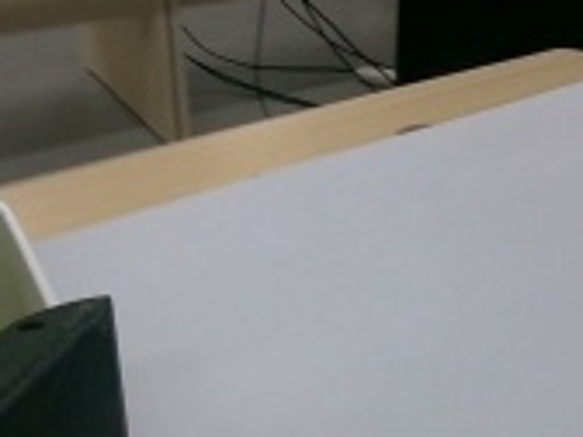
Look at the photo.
The depth offset of pixel (185, 431) relative to pixel (32, 379) is 21.3 centimetres.
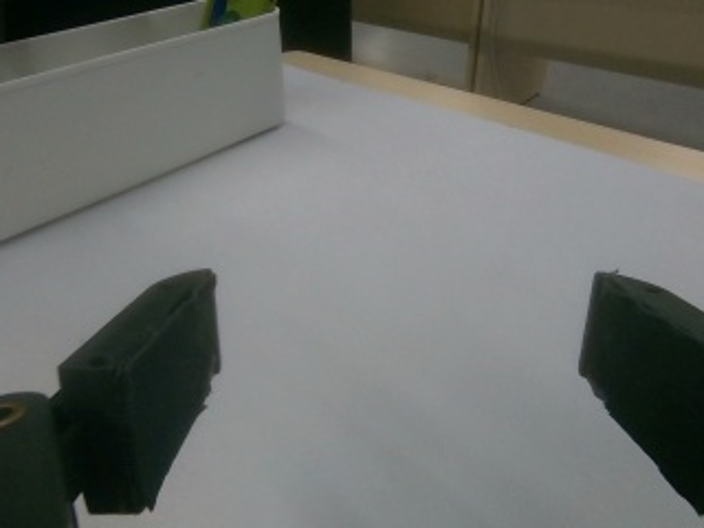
The depth offset of pixel (430, 328) relative to pixel (410, 458) is 5.2 centimetres.
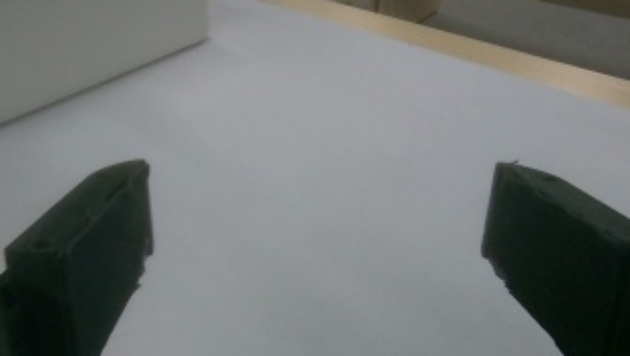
The depth offset of pixel (252, 33) relative to pixel (143, 294) is 22.8 centimetres.
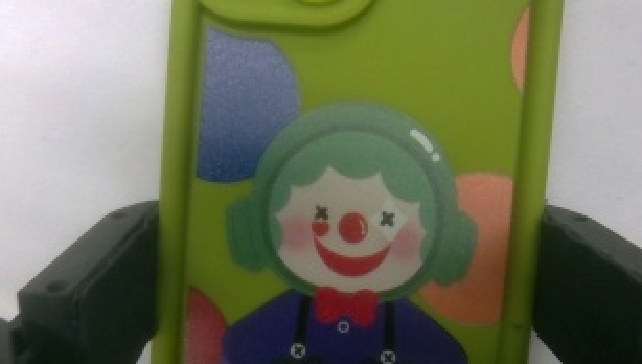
The depth offset of pixel (544, 350) relative to pixel (128, 298) is 2.7 centimetres.
